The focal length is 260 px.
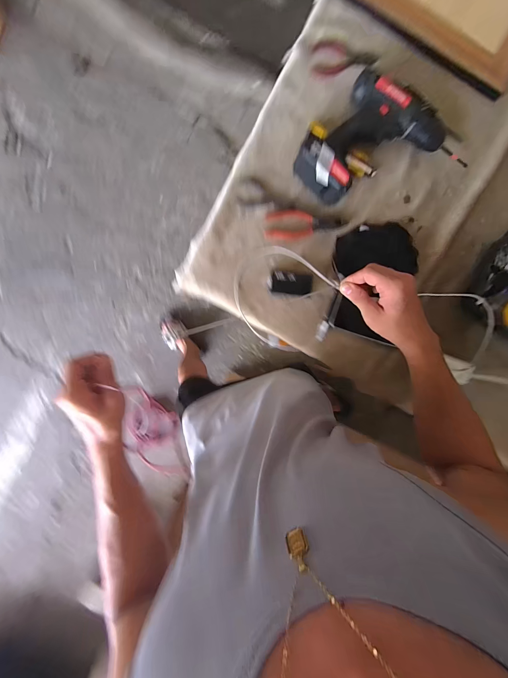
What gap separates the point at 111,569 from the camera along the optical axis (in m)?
0.319

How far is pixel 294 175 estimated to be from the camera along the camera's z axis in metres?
0.496

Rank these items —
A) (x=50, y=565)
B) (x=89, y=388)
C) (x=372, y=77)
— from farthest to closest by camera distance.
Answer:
(x=50, y=565) → (x=372, y=77) → (x=89, y=388)

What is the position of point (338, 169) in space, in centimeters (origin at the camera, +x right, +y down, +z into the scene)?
(14.0, -28.0, 43.5)

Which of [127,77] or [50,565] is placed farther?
[50,565]

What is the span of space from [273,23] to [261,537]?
1736mm

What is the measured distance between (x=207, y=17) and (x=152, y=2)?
0.242 m

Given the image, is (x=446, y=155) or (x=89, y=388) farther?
(x=446, y=155)

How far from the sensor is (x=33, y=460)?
141.3cm

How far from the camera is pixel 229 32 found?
1.160m

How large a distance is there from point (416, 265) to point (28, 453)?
1.929 meters

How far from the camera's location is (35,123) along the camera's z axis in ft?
3.938

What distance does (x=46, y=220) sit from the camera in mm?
1261

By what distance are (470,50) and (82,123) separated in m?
1.456

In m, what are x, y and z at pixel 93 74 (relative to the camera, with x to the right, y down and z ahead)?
(-0.726, -1.193, 1.194)

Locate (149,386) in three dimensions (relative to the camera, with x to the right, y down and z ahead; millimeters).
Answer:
(-540, 249, 1349)

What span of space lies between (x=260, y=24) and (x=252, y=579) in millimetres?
1778

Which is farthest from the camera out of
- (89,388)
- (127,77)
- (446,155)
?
(127,77)

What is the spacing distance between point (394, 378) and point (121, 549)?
546 millimetres

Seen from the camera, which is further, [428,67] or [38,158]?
[38,158]

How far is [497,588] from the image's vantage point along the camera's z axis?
13.8cm

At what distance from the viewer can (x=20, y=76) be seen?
1182 mm

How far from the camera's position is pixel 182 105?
1.219m
